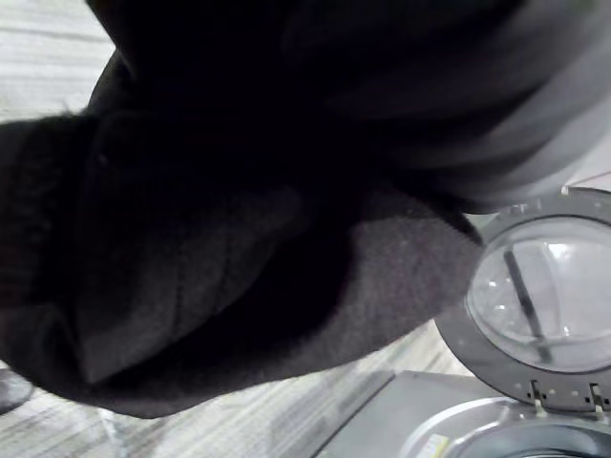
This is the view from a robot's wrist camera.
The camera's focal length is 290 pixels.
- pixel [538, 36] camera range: 7 cm
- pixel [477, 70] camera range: 8 cm
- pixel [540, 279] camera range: 59 cm
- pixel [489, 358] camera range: 65 cm
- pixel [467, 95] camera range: 8 cm
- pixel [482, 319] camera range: 66 cm
